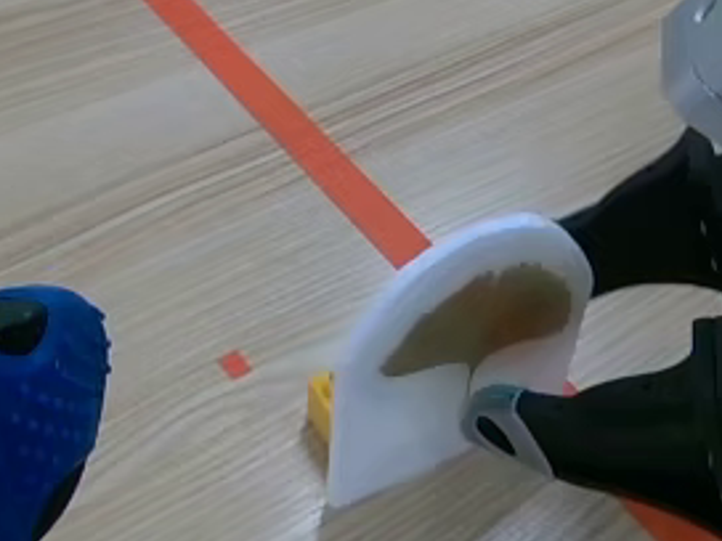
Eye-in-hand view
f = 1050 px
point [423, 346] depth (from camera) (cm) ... 29.1
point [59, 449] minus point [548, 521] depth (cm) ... -22.1
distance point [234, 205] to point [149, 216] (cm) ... 3.2
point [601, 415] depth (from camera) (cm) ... 25.8
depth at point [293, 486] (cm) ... 33.4
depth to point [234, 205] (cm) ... 41.4
